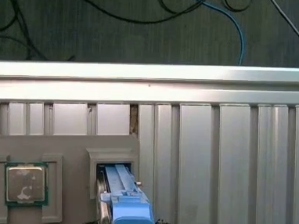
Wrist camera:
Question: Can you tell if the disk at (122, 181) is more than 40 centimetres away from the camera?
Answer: No

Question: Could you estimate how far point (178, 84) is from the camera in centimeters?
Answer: 30.4 centimetres, roughly.

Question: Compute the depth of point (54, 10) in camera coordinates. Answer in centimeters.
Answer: That's 108.6 centimetres.

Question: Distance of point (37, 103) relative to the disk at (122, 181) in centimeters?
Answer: The distance is about 13.3 centimetres.

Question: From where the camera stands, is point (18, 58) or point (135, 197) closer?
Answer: Point (135, 197) is closer.

